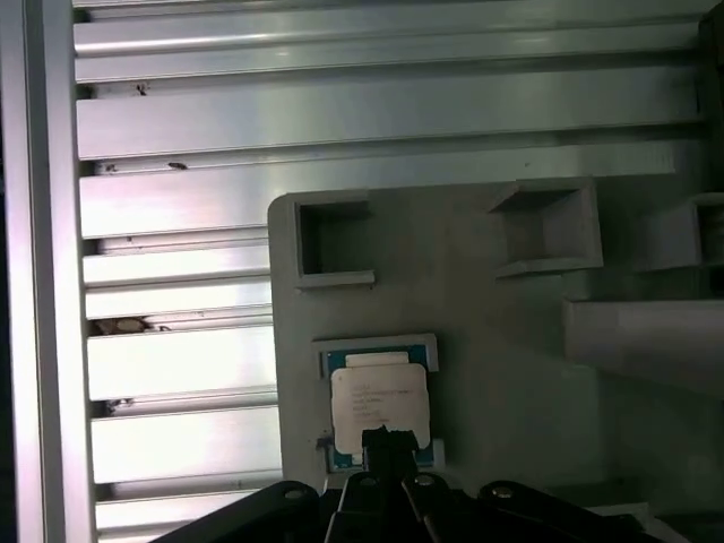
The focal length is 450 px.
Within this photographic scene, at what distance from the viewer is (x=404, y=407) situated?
0.200 meters

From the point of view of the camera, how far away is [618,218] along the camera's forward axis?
222 mm

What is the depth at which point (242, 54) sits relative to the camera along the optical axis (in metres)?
0.227

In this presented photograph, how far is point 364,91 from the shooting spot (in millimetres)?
228

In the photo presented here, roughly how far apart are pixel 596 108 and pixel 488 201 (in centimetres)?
7.9

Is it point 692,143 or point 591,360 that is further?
point 692,143

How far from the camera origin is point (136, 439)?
0.216 metres

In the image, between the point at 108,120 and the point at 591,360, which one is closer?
the point at 591,360

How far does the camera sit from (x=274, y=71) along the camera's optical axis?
22.8 cm

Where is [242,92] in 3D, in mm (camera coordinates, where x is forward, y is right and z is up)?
(226, -61, 94)

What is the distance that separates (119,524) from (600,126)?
313mm

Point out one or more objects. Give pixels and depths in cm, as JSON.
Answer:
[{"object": "grey tray", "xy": [509, 362], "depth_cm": 21.6}, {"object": "cpu", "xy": [380, 397], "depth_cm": 20.0}]

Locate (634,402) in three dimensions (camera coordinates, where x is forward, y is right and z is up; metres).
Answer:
(0.218, 0.134, -0.061)

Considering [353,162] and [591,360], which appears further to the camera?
[353,162]

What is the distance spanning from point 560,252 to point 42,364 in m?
0.254

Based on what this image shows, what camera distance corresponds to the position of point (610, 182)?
223 mm

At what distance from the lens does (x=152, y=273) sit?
0.222 meters

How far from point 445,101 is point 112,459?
24.3 centimetres
